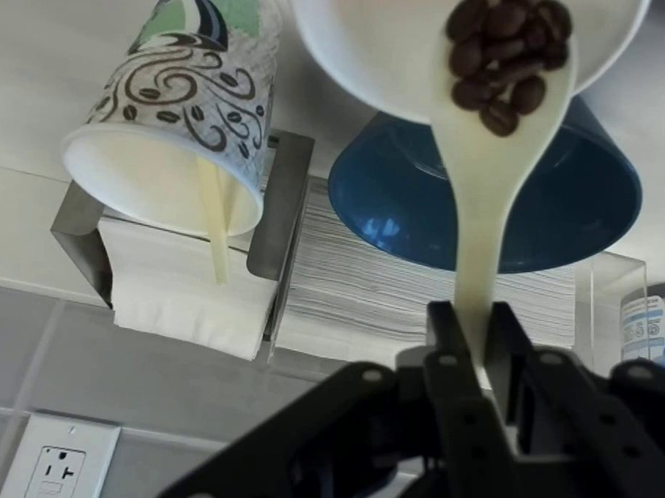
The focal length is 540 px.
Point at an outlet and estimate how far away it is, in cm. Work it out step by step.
Position in the image: (53, 477)
Edges: (11, 463), (101, 491)
Size in pixels = √((101 - 11)² + (491 - 463)²) = 94 px
Actual size ≈ 7.1 cm
Distance from the camera = focal length × actual size / size in pixels = 540 × 7.1 / 94 = 40.8 cm
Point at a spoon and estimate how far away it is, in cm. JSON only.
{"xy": [481, 219], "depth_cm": 15.9}
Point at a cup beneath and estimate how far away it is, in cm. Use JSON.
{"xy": [394, 203], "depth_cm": 37.3}
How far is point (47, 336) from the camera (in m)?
0.456
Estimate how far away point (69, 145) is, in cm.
22.0
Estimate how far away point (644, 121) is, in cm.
32.1
